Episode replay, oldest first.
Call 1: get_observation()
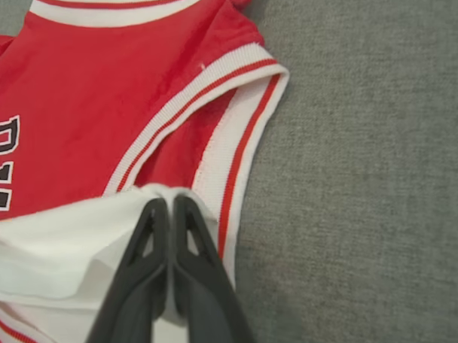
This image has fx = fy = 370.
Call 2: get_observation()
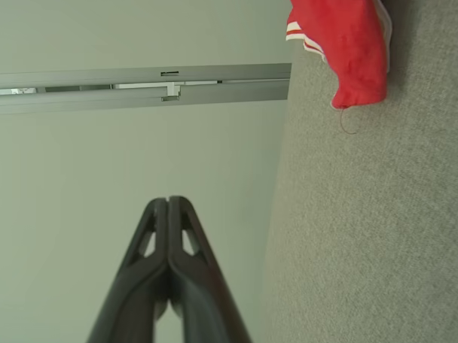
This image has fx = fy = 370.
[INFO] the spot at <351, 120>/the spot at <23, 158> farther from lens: the spot at <23, 158>
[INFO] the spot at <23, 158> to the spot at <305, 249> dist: 15.4 inches
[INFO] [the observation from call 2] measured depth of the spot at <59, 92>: 18.6 inches
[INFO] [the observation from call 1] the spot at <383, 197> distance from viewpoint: 5.2 inches
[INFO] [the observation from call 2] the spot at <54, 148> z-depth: 19.0 inches
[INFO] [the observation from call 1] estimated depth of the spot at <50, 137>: 7.1 inches
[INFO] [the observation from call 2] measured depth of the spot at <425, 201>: 7.6 inches
